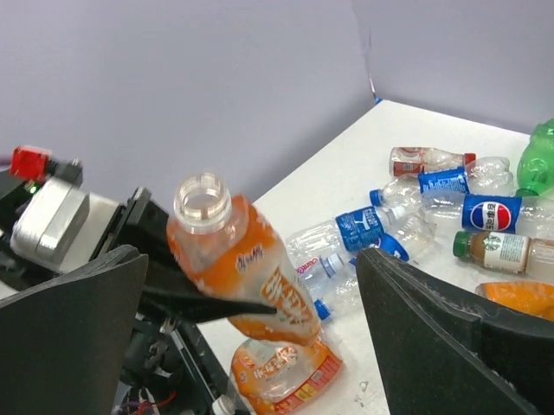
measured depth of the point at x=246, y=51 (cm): 77.0
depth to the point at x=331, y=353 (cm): 51.0
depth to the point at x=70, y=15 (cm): 57.8
